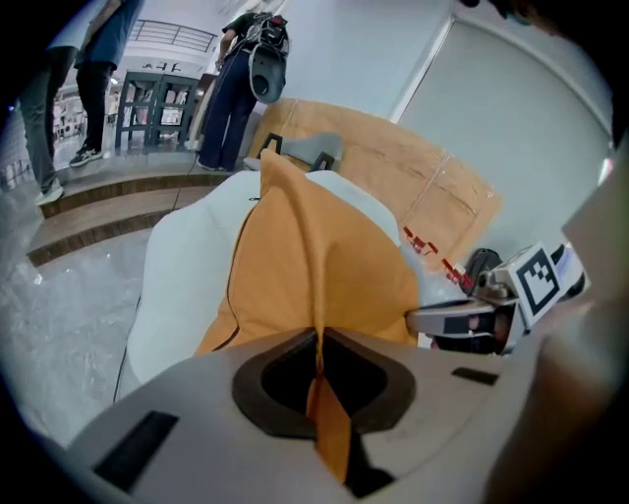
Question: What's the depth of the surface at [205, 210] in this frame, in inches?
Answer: 11.3

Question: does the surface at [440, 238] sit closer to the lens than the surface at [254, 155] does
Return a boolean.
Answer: True

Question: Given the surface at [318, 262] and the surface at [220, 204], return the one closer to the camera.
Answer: surface at [318, 262]

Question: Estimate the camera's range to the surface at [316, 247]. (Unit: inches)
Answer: 4.4

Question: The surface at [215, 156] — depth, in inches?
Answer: 39.7

